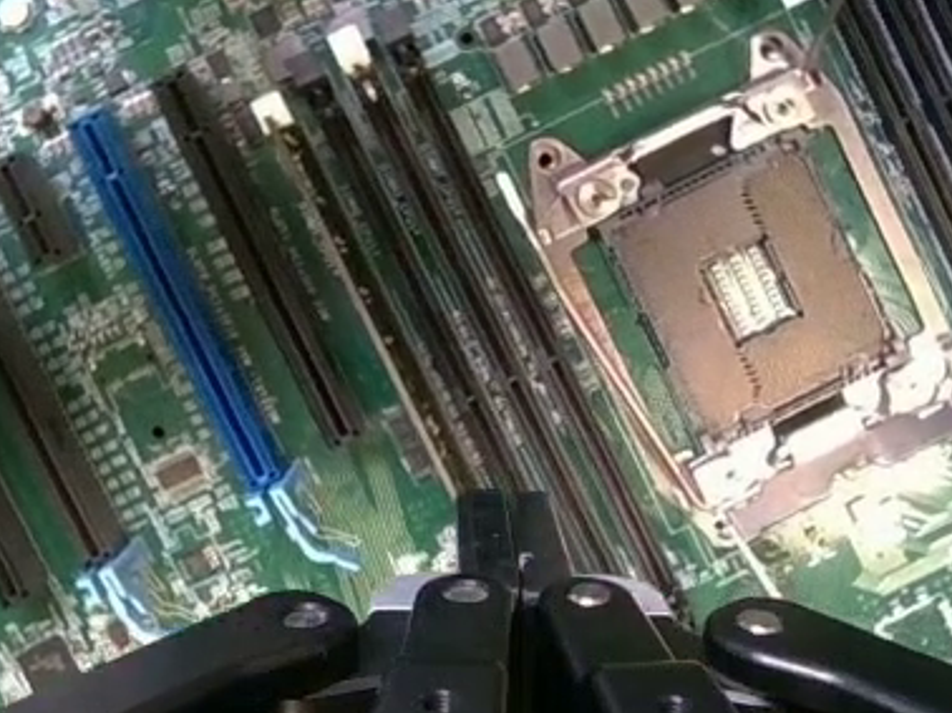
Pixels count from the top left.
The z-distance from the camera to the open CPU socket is 22.5 centimeters.
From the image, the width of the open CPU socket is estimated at 7.7 centimeters.
